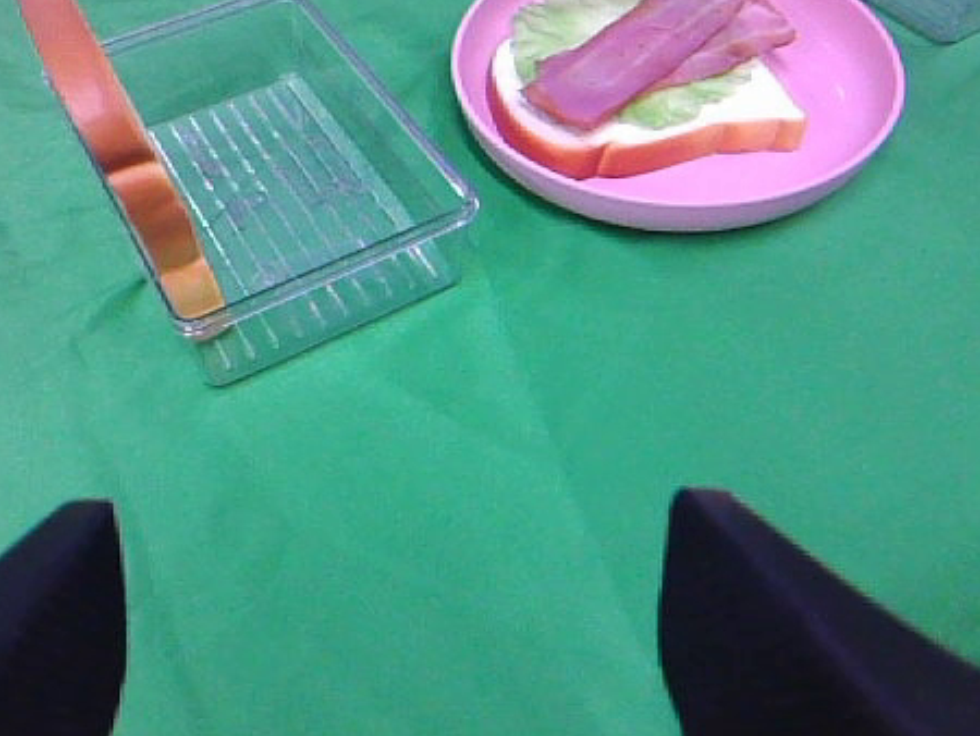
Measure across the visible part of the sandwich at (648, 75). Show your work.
Actual size ≈ 13.4 cm
Edges: (487, 86), (768, 67)
Size in the image = √((768 − 487)² + (86 − 67)²) = 282 px
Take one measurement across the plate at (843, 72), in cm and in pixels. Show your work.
Actual size ≈ 20.8 cm
Edges: (454, 81), (904, 81)
Size in the image = 904 − 454 = 450 px
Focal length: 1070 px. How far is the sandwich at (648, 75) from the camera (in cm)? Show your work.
Distance = focal length × actual size / size in the image = 1070 × 13.4 / 282 = 50.8 cm
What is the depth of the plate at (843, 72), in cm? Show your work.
Distance = focal length × actual size / size in the image = 1070 × 20.8 / 450 = 49.5 cm
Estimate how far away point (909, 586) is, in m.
0.37
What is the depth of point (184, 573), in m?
0.39
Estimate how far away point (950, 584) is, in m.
0.37
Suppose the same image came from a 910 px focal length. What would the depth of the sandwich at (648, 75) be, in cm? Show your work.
Distance = focal length × actual size / size in the image = 910 × 13.4 / 282 = 43.2 cm
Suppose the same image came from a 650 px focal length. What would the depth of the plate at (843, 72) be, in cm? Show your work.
Distance = focal length × actual size / size in the image = 650 × 20.8 / 450 = 30.0 cm
